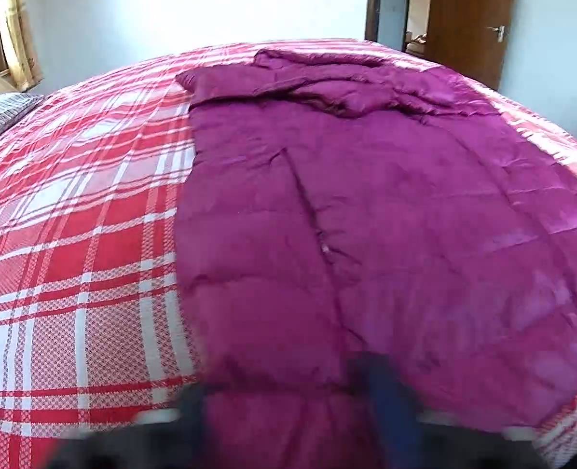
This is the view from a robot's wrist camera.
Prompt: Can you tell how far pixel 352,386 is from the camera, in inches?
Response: Roughly 4.0 inches.

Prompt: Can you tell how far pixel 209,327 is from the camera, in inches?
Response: Roughly 4.6 inches.

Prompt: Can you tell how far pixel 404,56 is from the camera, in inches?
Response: Roughly 29.7 inches.

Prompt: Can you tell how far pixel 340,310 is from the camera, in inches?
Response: Roughly 5.1 inches.

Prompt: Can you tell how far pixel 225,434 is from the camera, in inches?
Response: Roughly 3.4 inches.

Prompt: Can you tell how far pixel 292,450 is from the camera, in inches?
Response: Roughly 3.3 inches.

